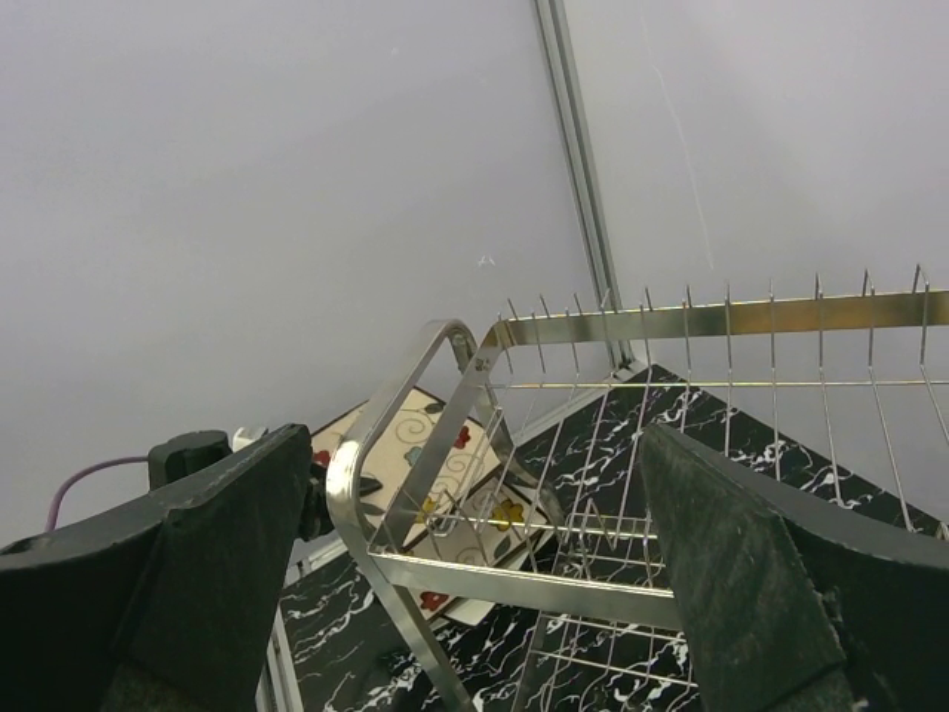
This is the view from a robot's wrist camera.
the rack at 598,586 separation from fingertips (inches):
6.8
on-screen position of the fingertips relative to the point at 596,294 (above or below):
below
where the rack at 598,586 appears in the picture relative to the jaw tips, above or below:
below
